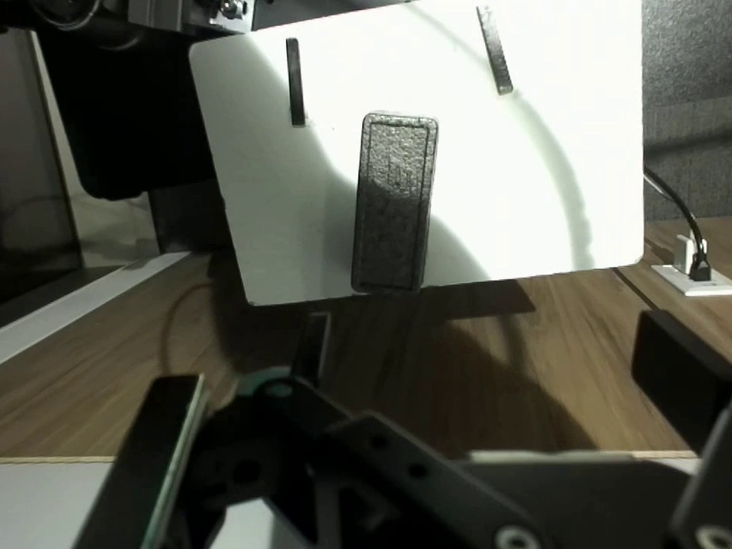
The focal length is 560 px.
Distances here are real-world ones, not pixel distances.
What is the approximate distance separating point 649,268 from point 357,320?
51.5cm

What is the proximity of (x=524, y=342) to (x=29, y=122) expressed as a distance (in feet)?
4.173

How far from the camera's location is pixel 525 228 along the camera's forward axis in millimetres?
391

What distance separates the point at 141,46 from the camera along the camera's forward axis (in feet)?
1.508

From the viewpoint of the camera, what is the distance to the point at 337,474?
92mm

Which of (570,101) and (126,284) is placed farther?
(126,284)

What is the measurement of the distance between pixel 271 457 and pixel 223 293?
953 millimetres

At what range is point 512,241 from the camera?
395mm

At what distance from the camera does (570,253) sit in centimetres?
39.0

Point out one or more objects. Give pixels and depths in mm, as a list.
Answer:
- plug (701, 268): 853 mm
- dark rectangular block (394, 203): 389 mm
- white plate (531, 199): 387 mm

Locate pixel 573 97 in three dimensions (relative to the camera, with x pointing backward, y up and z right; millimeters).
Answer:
(-368, 118, 138)

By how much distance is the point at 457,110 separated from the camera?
0.382m

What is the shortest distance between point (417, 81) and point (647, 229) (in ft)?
3.405

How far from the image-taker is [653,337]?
14.8 cm

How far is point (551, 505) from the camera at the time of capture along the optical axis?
0.083m

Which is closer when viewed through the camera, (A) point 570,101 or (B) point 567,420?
(A) point 570,101

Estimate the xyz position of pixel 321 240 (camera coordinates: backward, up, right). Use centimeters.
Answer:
(-41.7, 2.5, -3.3)

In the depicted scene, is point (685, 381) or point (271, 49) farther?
point (271, 49)
